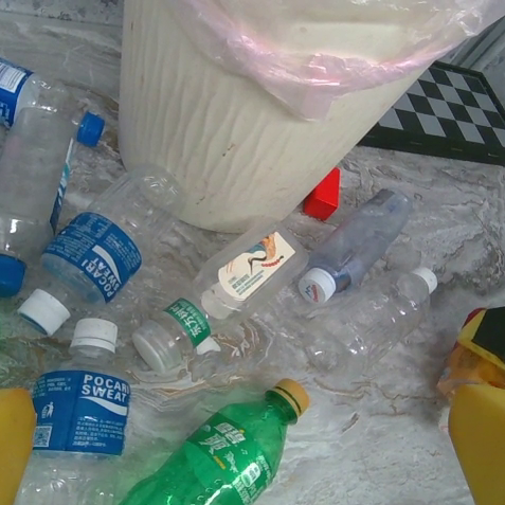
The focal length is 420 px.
Q: If the small red block seen at (322, 196) and the green bottle seen at (219, 455) were towed in a line straight toward the camera, would the small red block seen at (322, 196) be in front?
A: no
Q: If the image is covered over from the bottom upward, is the small red block seen at (322, 196) hidden before the green bottle seen at (219, 455)?
A: no
